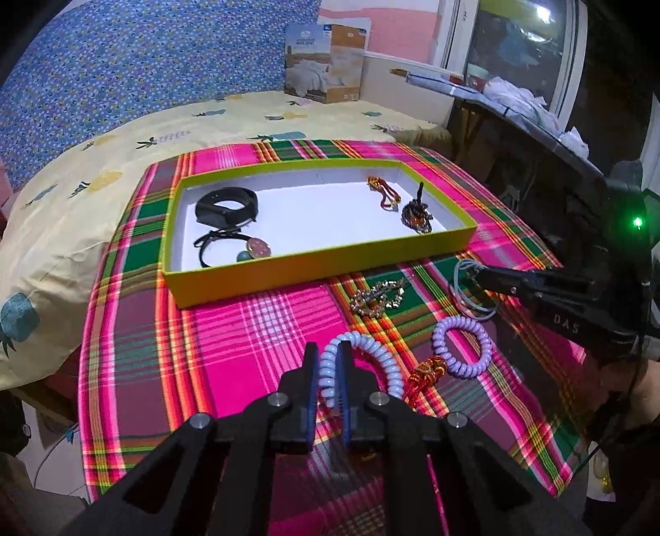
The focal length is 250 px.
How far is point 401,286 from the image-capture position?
19.3 centimetres

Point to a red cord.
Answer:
(384, 194)

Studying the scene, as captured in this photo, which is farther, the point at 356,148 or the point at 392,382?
the point at 356,148

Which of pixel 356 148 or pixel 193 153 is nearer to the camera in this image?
pixel 193 153

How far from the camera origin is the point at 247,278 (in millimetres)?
159

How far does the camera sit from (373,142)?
1.473 feet

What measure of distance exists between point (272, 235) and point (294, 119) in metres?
0.829

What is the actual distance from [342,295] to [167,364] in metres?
0.130

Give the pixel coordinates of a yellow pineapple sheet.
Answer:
(124, 144)

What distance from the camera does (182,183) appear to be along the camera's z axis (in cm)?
22.0

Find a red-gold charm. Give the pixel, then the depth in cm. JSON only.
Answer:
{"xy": [427, 373], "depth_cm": 13.8}

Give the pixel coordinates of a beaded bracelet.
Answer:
(417, 215)

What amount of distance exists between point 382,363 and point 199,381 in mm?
107

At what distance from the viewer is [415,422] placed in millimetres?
65

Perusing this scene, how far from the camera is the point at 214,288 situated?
15.5 cm

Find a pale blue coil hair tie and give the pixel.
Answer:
(371, 351)

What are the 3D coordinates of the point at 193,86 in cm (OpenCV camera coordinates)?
(-70.0, -103.3, 89.2)

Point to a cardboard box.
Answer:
(326, 62)

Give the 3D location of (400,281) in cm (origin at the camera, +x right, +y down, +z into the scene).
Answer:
(5.9, -0.1, 19.4)

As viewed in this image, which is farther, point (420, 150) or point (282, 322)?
point (420, 150)

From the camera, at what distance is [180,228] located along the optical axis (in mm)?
202

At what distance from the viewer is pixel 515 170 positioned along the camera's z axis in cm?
97.2

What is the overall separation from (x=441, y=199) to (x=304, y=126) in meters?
0.681
